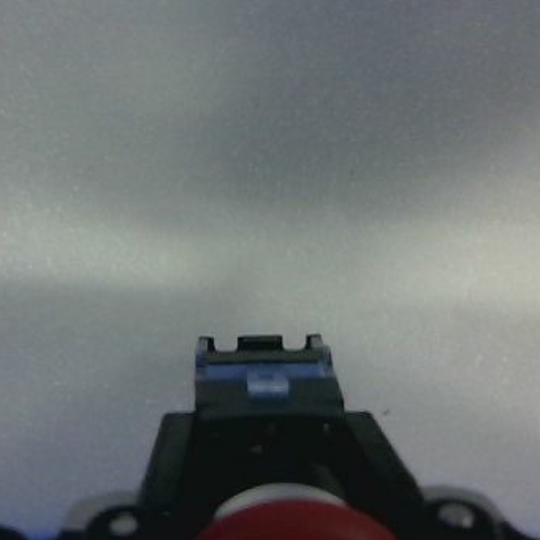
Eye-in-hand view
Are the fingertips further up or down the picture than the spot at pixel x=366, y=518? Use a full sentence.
The fingertips are further up in the picture.
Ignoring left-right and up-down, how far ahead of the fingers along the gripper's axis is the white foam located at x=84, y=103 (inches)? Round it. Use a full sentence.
Along where the gripper points, the separation between its tips and the white foam located at x=84, y=103 is 1 in.
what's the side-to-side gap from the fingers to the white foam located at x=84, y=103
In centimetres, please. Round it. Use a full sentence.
In the left-right direction, the white foam located at x=84, y=103 is displaced from the claw by 4 cm to the left.
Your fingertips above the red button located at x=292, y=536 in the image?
Yes.
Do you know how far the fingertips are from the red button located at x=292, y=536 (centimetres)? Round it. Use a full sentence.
The gap between the jaw tips and the red button located at x=292, y=536 is about 6 cm.
